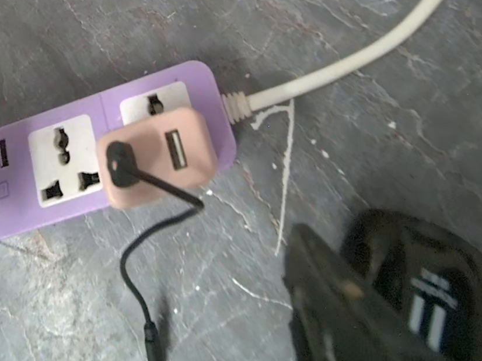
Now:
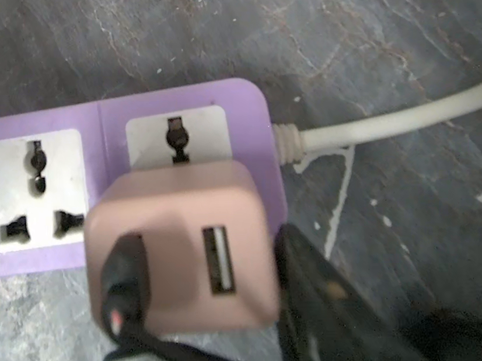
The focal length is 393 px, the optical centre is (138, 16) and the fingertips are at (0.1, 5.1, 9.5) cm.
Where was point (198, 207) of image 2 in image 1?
[160, 122]
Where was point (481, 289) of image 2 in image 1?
[402, 192]
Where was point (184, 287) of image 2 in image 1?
[157, 168]
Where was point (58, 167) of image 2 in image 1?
[77, 142]
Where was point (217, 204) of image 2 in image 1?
[172, 118]
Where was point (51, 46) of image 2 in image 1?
[66, 67]
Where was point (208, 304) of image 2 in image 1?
[173, 174]
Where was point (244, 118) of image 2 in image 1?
[198, 85]
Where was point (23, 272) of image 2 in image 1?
[63, 219]
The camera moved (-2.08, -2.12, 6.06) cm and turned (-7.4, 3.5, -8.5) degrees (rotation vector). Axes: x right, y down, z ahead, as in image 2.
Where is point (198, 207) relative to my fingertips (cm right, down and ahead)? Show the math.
Match in image 1: (160, 122)
Lens distortion: small
Corrected for the turn = (160, 122) rotated by (7.4, -3.5, 8.5) degrees = (124, 69)
Parallax in y = 69 - 207 = -138 px
Pixels from centre = 69 - 16 = 53 px
Depth = (focal length * move down - pixels from centre * move ahead) / parallax = (393 * (-2.12) - 53 * 6.06) / (-138) = (-833.16 - 321.18) / (-138) = -1154.34 / (-138) = 8.4 cm
Right of the camera ≈ 1.3 cm
Down from the camera ≈ 3.8 cm
Offset = (right, down, depth) - fingertips = (1.3, 3.8, 8.4) - (0.1, 5.1, 9.5) = (1.2, -1.3, -1.1) cm
If I closed now, would that point be between the fingertips? maybe
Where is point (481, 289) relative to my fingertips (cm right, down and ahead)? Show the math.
Match in image 1: (402, 192)
Lens distortion: small
Corrected for the turn = (402, 192) rotated by (7.4, -3.5, 8.5) degrees = (334, 161)
Parallax in x = 334 - 481 = -147 px
Pixels from centre = 334 - 138 = 196 px
Depth = (focal length * move right - pixels from centre * move ahead) / parallax = (393 * (-2.08) - 196 * 6.06) / (-147) = (-817.44 - 1187.76) / (-147) = -2005.2 / (-147) = 13.6 cm
Right of the camera ≈ 11.9 cm
Down from the camera ≈ 8.8 cm
Offset = (right, down, depth) - fingertips = (11.9, 8.8, 13.6) - (0.1, 5.1, 9.5) = (11.8, 3.7, 4.1) cm
If I closed now, would that point be between the fingertips? no
